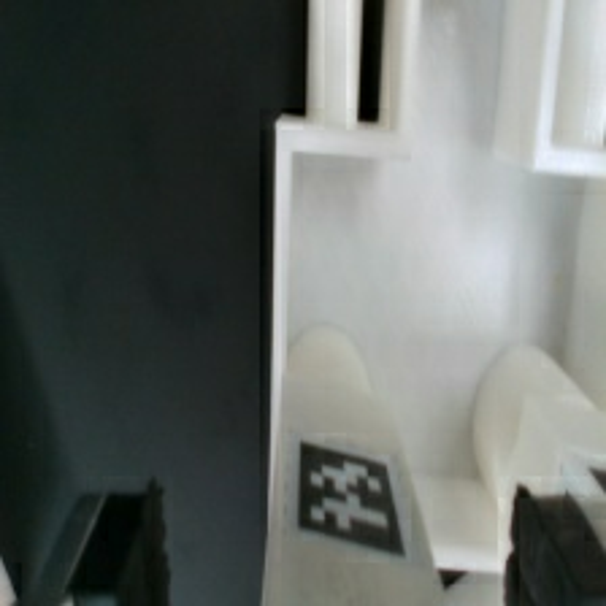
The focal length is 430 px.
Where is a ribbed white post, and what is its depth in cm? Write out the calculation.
Position in the image: (336, 25)
Edge pixels: (310, 62), (359, 63)
Span in pixels = sqrt((359 - 310)**2 + (63 - 62)**2) = 49 px
Physical span ~ 1.4 cm
Depth = focal length * physical span / span in pixels = 430 * 1.4 / 49 = 12.3 cm
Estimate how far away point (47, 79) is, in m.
0.135
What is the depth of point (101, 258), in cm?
14.4
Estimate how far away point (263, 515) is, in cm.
15.7
